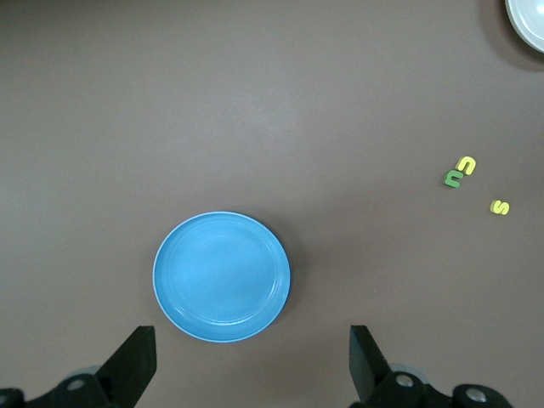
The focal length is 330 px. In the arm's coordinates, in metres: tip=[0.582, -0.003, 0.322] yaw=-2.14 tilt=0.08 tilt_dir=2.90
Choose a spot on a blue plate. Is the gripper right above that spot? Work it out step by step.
Blue plate: pixel (222, 276)
Where the gripper would land: (262, 214)
Error right in the picture ≈ -0.062 m
Error up in the picture ≈ -0.091 m
Picture right, in the arm's axes = (cos(yaw), sin(yaw)) = (cos(-2.14), sin(-2.14)) = (-0.539, -0.842)
Picture up, in the arm's axes = (-sin(yaw), cos(yaw)) = (0.842, -0.539)
Move = error right × picture right + error up × picture up = -0.062 × (-0.539, -0.842) + (-0.091) × (0.842, -0.539) = (-0.043, 0.101) m
Target = tip + move = (0.582, -0.003) + (-0.043, 0.101) = (0.539, 0.098) m
Distance to move = √((-0.043)² + 0.101²) = 0.110 m
Lined up (within 0.02 m)? 0.110 ≥ 0.02, so no
